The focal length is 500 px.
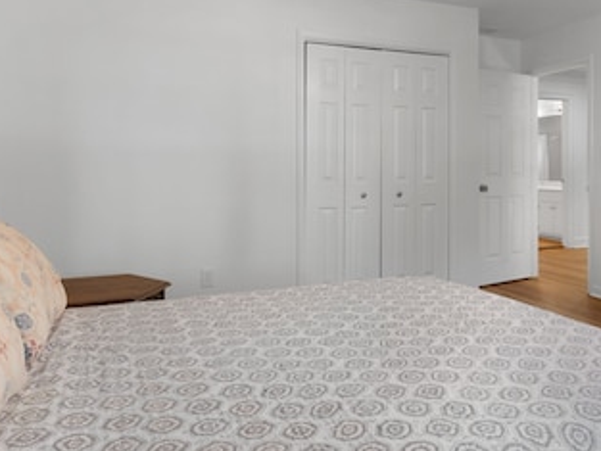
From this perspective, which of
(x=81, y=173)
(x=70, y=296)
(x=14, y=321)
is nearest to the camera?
(x=14, y=321)

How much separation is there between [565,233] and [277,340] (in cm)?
647

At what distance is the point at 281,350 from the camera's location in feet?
4.88

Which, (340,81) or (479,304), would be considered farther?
(340,81)

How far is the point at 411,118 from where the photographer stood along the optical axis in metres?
3.90

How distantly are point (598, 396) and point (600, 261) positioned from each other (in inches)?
139

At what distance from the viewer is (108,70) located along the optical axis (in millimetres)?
3256

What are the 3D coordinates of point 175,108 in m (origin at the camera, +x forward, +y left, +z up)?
(3.40, 0.79, 0.78)

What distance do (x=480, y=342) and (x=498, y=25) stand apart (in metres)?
3.82

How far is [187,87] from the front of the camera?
3.39 m

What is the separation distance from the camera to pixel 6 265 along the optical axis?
163cm

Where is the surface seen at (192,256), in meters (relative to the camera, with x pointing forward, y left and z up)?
(3.53, 0.67, -0.18)

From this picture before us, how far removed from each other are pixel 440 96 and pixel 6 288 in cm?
333

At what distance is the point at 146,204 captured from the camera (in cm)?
342

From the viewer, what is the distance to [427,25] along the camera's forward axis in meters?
3.83

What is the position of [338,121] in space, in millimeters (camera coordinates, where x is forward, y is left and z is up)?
(3739, -312, 793)

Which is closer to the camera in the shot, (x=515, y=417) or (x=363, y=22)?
(x=515, y=417)

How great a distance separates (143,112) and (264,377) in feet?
8.16

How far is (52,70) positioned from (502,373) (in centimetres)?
305

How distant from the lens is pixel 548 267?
537cm

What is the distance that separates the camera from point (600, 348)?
132 cm

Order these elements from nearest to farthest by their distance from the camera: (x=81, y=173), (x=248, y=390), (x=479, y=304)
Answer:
(x=248, y=390) → (x=479, y=304) → (x=81, y=173)
